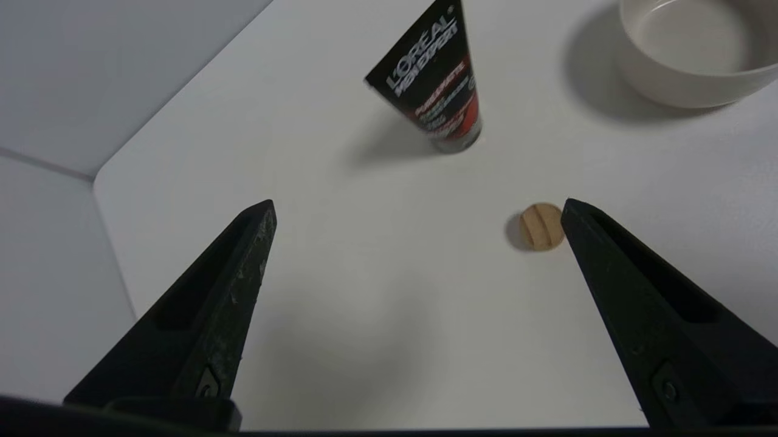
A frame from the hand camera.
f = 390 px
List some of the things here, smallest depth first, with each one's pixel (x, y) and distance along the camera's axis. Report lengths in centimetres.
1. small wooden knob: [541, 229], 27.4 cm
2. white bowl: [679, 53], 28.3 cm

